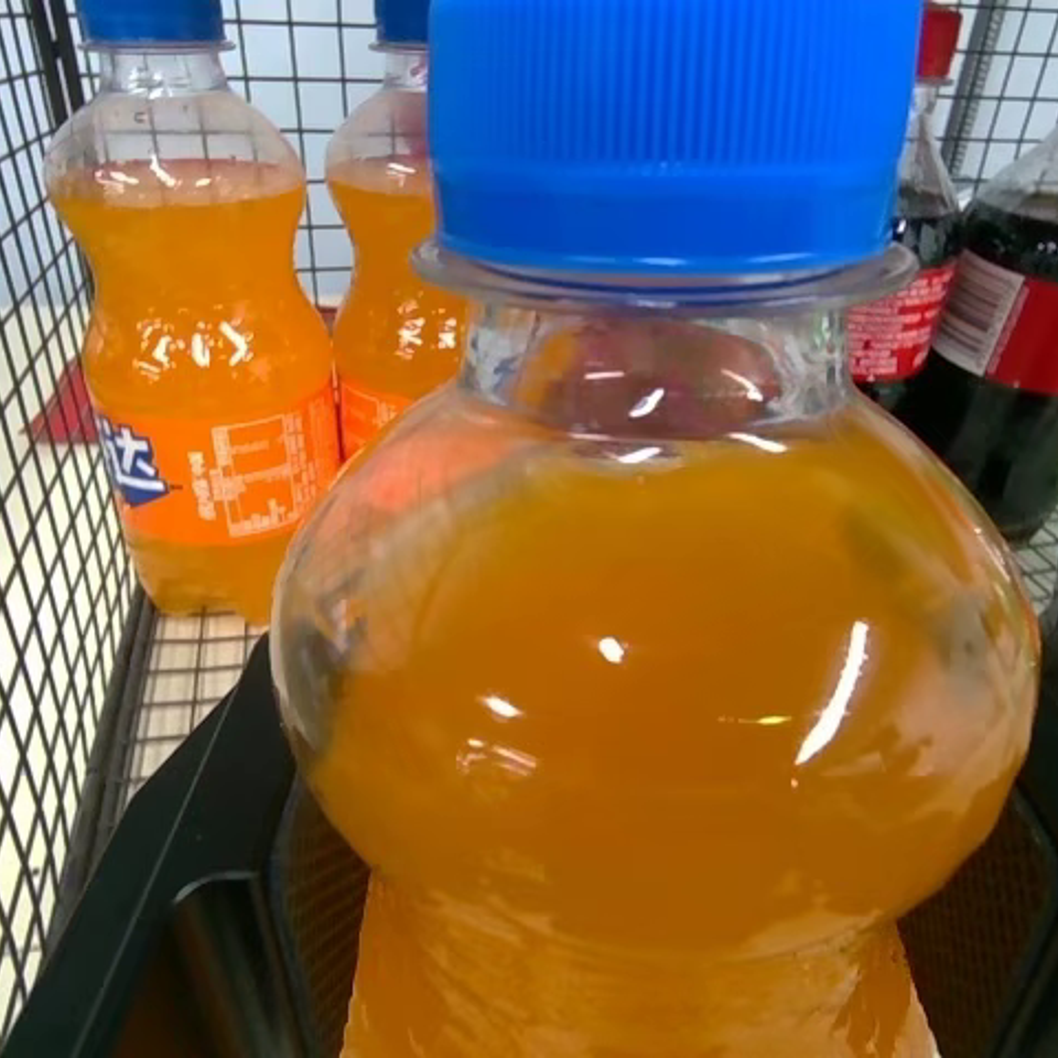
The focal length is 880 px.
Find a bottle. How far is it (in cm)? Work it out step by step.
Location: (206, 362)
Endpoints: (89, 329), (299, 287)
Apparent size = sqrt((299 - 89)^2 + (329 - 287)^2) = 214 px
Actual size: about 5.8 cm
Depth = focal length * actual size / apparent size = 880 * 5.8 / 214 = 23.9 cm
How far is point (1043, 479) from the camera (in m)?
0.291
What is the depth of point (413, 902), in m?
0.069
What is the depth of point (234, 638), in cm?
26.0
